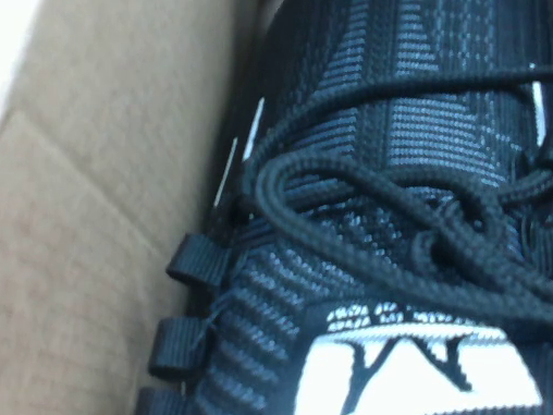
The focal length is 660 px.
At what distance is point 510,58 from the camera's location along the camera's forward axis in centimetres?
16.9

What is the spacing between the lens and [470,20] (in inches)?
6.87

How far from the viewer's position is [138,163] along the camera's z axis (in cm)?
15.3

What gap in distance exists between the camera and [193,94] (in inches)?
7.30

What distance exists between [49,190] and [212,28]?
3.78 inches

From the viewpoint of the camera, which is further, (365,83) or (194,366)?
(365,83)

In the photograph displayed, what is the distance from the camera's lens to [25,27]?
0.104m

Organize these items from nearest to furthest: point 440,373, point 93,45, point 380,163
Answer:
point 440,373, point 93,45, point 380,163

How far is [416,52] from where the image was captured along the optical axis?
0.170 m

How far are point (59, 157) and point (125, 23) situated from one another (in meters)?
0.036

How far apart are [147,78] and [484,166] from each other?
3.10 inches

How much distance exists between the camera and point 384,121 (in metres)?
0.159

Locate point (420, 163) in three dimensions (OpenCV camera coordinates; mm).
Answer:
(32, -10, 149)

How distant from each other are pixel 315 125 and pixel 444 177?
3.7 centimetres

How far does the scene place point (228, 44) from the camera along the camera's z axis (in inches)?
8.39

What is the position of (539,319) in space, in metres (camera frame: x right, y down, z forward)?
(0.038, 0.016, 0.098)

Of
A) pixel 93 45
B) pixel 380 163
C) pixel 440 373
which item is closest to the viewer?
pixel 440 373

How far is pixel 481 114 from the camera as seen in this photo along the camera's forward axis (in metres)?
0.158

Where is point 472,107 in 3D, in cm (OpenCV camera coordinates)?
(4.6, -2.4, 16.0)

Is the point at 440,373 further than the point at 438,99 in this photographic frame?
No

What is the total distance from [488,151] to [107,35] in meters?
0.086

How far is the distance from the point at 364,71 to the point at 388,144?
26 millimetres
